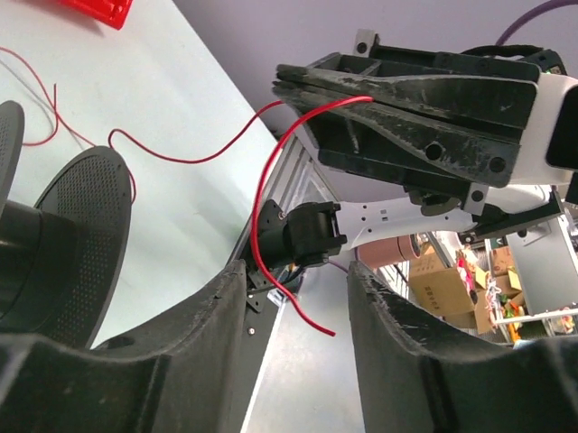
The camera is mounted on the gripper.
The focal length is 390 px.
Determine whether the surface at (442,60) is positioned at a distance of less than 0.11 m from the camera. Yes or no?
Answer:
no
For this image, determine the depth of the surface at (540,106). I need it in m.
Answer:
0.187 m
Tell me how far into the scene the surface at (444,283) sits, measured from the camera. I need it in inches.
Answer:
112.0 in
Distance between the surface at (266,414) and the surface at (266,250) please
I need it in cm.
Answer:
23.2 cm
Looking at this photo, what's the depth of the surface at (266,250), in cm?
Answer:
59.9 cm
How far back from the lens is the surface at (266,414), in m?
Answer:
0.540 m
